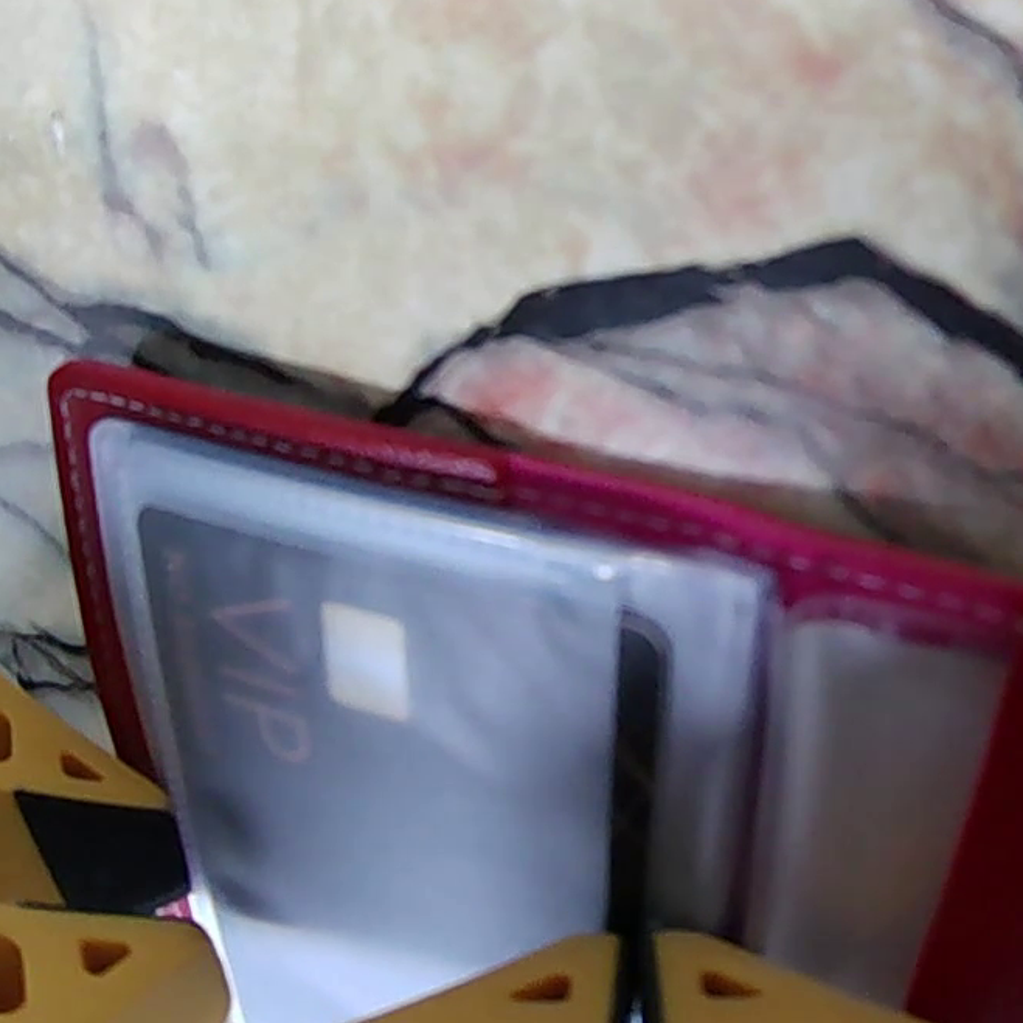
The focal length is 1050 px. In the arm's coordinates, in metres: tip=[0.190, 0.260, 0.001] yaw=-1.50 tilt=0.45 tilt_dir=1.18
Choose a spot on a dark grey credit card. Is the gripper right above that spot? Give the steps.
Dark grey credit card: pixel (418, 750)
Where the gripper would land: (669, 890)
Error right in the image ≈ -0.022 m
Error up in the image ≈ 0.014 m
Image right, in the arm's axes = (cos(yaw), sin(yaw)) = (cos(-1.50), sin(-1.50)) = (0.071, -0.997)
Image up, in the arm's axes = (-sin(yaw), cos(yaw)) = (0.997, 0.071)
Move = error right * image right + error up * image up = -0.022 * (0.071, -0.997) + 0.014 * (0.997, 0.071) = (0.012, 0.023) m
New position = tip + move = (0.190, 0.260) + (0.012, 0.023) = (0.202, 0.283) m
Length of the move = sqrt(0.012^2 + 0.023^2) = 0.026 m
Lined up (within 0.02 m)? 0.026 >= 0.02, so no
